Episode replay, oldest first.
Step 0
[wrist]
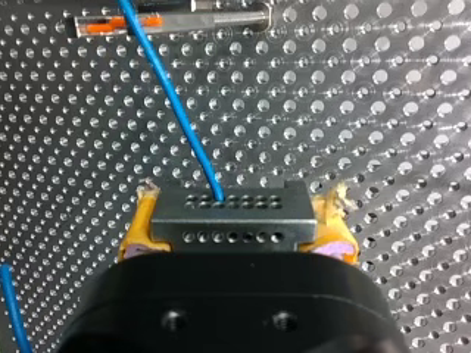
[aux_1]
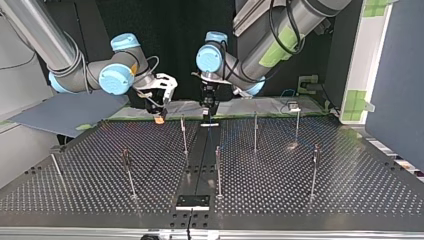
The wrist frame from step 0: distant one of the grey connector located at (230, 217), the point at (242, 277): The grey connector located at (230, 217).
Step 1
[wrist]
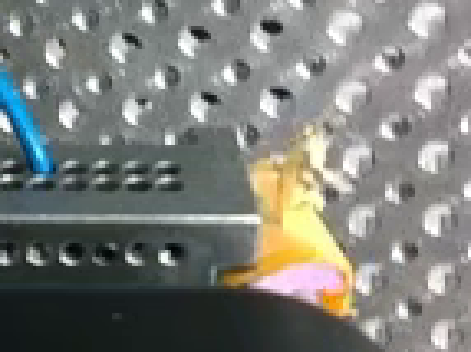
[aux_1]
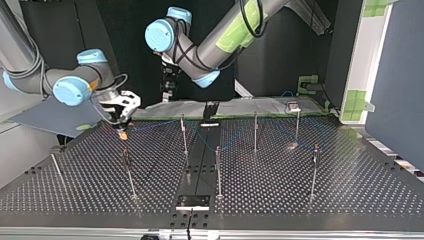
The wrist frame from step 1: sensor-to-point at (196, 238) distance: 4 inches.
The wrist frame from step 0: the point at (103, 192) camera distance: 16 inches.
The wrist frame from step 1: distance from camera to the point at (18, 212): 4 inches.
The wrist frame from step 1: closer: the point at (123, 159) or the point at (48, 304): The point at (48, 304).
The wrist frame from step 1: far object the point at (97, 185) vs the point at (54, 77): The point at (54, 77).
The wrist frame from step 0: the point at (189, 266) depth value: 3 inches.
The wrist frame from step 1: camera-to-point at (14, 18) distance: 11 inches.
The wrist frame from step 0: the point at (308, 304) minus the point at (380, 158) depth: -9 inches.
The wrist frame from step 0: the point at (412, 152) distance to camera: 12 inches.
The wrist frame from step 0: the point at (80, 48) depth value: 15 inches.
